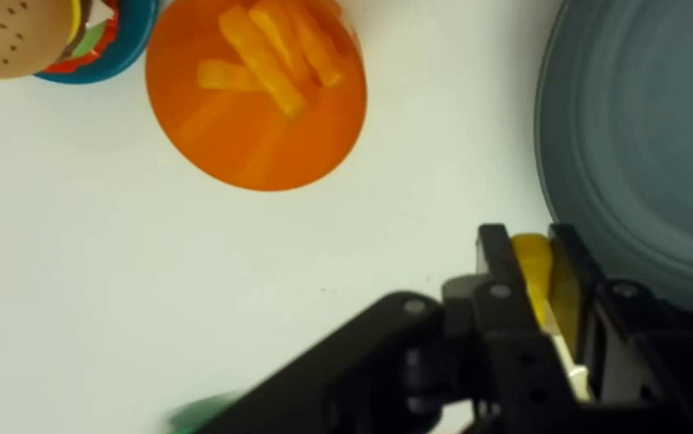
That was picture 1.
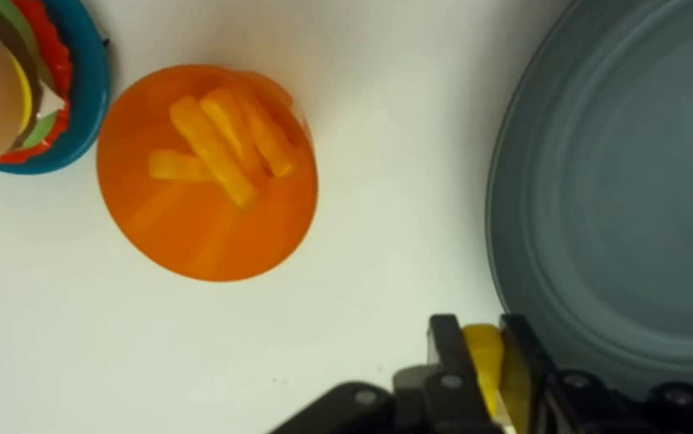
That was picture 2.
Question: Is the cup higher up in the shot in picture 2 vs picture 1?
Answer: no

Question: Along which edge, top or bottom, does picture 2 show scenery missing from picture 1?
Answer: top

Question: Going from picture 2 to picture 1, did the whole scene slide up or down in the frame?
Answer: up

